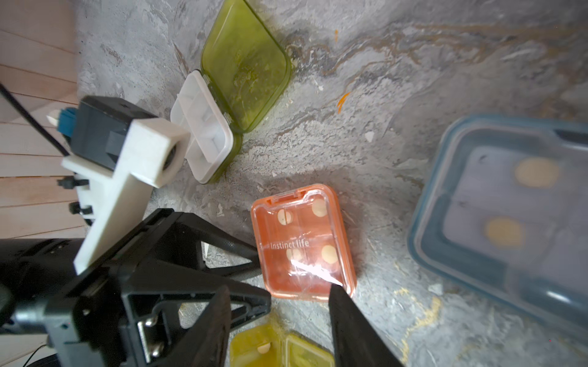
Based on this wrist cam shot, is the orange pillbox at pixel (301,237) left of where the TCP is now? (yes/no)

No.

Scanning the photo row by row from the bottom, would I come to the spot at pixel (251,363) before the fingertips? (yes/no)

Yes.

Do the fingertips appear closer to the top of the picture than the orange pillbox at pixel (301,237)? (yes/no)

No.

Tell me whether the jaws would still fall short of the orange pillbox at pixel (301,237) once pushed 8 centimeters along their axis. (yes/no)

No.

